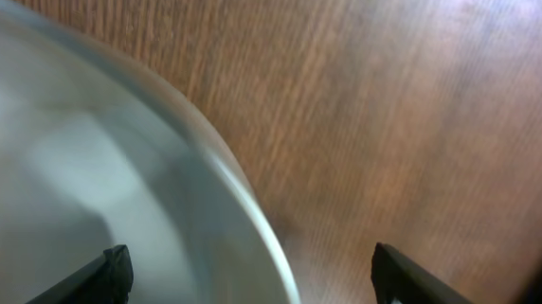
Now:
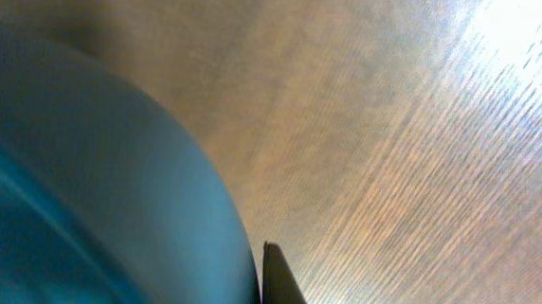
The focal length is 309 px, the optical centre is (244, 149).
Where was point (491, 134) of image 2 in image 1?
out of view
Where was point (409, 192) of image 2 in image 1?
out of view
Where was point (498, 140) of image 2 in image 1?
out of view
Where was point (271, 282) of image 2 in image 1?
on the gripper
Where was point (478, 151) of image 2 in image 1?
out of view
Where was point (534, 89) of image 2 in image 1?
out of view
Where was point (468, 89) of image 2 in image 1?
out of view
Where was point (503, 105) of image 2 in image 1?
out of view
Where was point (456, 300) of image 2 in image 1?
[203, 73]
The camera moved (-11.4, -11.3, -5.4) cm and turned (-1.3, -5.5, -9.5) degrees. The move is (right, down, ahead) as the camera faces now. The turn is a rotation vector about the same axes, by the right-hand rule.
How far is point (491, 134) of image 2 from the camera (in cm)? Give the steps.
Same point in image 1: out of view, so can't triangulate
Estimated depth ≈ 13.2 cm
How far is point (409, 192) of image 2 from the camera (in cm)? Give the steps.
Same point in image 1: out of view, so can't triangulate
Estimated depth ≈ 14.8 cm
